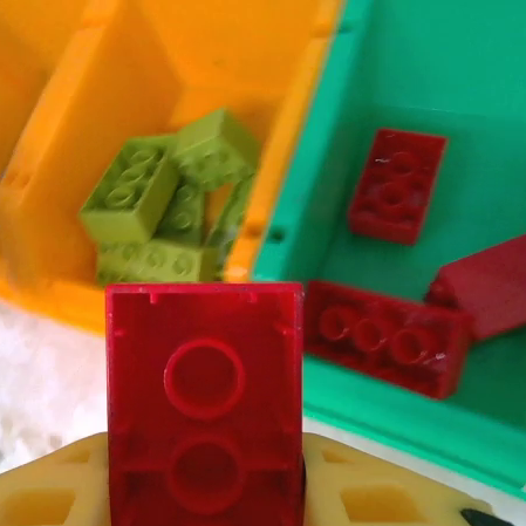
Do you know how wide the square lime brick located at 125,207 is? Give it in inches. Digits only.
1.5

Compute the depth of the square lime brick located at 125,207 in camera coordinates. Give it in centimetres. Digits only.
22.0

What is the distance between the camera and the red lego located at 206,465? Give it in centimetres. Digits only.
7.1

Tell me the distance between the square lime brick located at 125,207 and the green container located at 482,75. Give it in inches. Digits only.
7.0

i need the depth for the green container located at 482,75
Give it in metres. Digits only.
0.212

